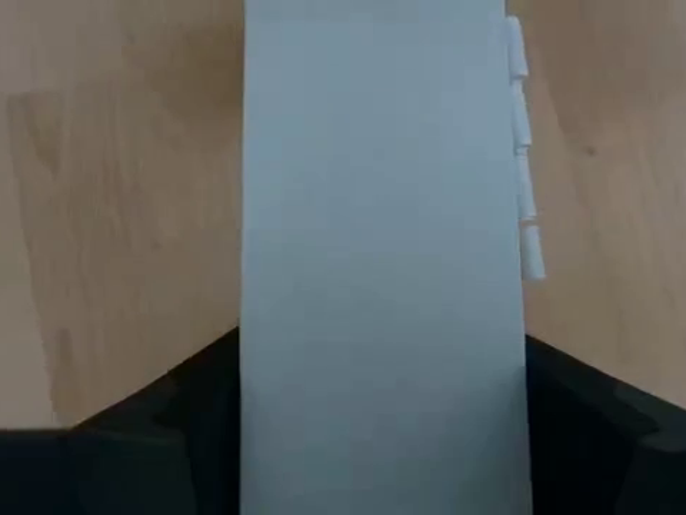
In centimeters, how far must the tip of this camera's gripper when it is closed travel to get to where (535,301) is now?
6.3

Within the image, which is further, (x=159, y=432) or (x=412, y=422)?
(x=412, y=422)

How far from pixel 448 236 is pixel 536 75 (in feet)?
0.330

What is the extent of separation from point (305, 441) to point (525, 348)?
1.75 inches

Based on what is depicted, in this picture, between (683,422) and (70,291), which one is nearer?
(683,422)

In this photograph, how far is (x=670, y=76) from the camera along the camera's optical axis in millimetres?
152

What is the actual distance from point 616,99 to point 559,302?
0.069 metres

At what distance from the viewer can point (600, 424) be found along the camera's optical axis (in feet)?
0.209

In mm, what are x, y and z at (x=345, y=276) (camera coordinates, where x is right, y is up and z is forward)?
(0, -3, 81)

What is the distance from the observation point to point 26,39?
15.6 cm

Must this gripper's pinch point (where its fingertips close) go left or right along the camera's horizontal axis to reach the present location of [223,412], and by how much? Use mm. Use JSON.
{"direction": "left", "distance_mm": 27}

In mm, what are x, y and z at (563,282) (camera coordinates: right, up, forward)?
(69, -8, 145)

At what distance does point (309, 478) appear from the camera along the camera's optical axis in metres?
0.077

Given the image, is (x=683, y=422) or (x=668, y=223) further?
(x=668, y=223)

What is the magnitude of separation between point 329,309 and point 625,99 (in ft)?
0.434

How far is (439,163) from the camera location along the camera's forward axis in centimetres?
8.4

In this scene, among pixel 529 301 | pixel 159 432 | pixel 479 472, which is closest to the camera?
pixel 159 432

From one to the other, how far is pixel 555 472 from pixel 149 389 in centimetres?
6.5

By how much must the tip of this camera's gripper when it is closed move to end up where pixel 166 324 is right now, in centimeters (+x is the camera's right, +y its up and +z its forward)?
(-6.4, -0.2, 3.7)

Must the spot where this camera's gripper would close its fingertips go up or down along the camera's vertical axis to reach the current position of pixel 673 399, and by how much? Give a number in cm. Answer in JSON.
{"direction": "down", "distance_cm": 2.4}

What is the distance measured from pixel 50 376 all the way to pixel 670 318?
0.641 feet

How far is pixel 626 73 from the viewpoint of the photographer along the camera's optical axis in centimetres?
15.2

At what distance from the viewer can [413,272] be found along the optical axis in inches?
3.22

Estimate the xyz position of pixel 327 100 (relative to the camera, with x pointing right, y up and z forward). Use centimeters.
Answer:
(-0.3, 2.9, 8.5)

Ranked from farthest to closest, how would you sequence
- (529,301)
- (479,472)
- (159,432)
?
(529,301) → (479,472) → (159,432)

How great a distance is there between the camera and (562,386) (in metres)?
0.072

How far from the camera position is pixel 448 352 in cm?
8.0
